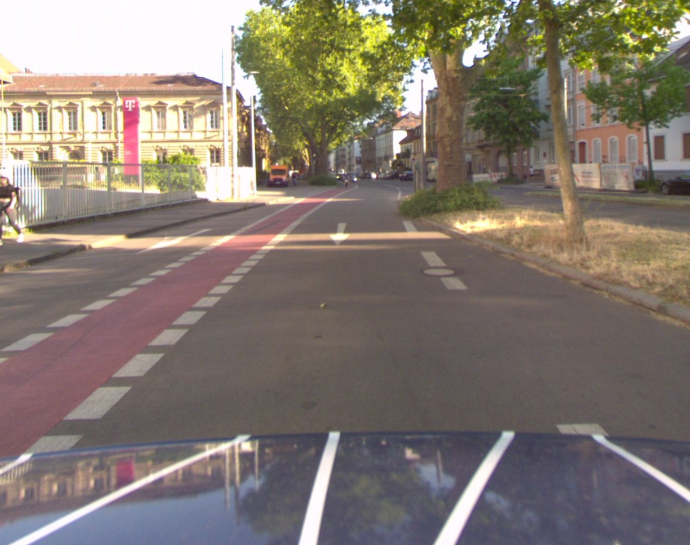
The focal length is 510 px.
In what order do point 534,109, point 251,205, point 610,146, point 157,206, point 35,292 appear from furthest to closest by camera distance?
point 534,109, point 610,146, point 251,205, point 157,206, point 35,292

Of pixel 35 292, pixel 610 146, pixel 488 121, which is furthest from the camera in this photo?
pixel 488 121

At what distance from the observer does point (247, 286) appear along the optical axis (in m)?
7.86

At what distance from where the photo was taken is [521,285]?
738 centimetres

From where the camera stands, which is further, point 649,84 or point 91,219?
point 649,84

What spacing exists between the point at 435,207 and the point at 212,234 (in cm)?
688

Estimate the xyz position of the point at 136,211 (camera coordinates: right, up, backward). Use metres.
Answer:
(-8.21, 2.38, -19.87)

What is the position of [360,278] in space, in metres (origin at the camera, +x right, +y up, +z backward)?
(0.22, -0.08, -8.00)

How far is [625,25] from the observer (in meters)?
6.15

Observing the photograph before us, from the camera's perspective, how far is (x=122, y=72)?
53611 millimetres

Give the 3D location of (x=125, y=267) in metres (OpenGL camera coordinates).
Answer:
(-4.28, 0.12, -10.04)

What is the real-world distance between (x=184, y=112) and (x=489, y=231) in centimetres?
4685

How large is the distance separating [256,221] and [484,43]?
1141 cm

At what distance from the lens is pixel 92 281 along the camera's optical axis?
8740mm

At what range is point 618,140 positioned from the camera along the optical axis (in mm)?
41916

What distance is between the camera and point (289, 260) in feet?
32.6

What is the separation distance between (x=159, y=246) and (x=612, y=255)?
10.1m

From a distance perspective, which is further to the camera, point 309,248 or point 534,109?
point 534,109

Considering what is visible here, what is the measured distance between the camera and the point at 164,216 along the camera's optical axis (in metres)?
19.7

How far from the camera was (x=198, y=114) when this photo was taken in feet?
168

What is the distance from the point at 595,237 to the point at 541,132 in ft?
161

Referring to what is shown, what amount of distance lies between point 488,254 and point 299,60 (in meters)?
14.2

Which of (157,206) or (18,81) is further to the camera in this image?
(18,81)
